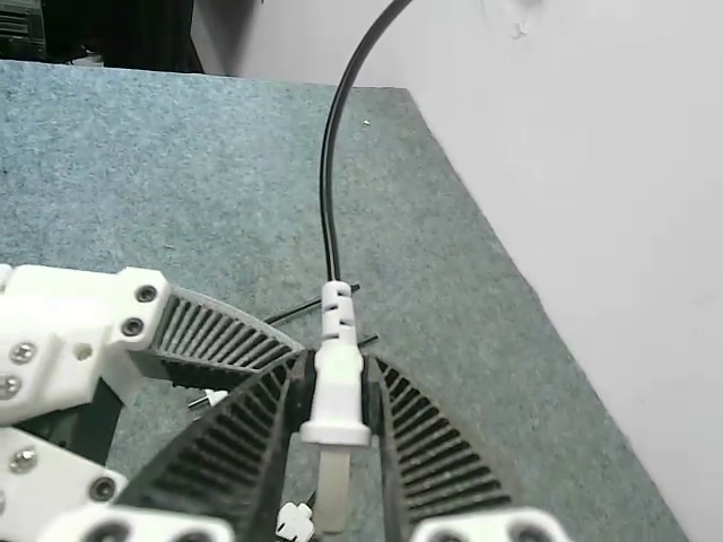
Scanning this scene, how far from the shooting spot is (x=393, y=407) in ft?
0.365

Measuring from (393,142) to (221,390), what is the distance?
579 millimetres

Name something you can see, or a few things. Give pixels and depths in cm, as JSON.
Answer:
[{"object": "white two-prong plug", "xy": [334, 396], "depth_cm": 12.2}, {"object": "white wall", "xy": [611, 226], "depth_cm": 52.5}]

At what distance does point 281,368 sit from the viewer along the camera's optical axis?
0.405ft

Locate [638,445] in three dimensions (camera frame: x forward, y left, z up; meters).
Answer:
(0.524, -0.272, -0.178)

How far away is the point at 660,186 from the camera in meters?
0.479

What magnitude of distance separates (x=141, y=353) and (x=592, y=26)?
0.544 meters

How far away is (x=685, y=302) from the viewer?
47.0cm

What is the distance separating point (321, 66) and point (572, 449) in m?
0.845

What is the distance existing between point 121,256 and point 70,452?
0.354m

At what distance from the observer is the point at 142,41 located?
1320 mm

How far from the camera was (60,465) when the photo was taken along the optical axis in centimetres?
12.3

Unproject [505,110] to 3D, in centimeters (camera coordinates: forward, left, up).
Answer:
(62.9, -16.3, 19.9)

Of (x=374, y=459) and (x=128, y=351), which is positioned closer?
(x=128, y=351)

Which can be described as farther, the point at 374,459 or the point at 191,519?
the point at 374,459

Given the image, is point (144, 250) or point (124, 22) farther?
point (124, 22)

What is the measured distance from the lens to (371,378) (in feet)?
0.411

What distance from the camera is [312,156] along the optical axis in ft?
2.027
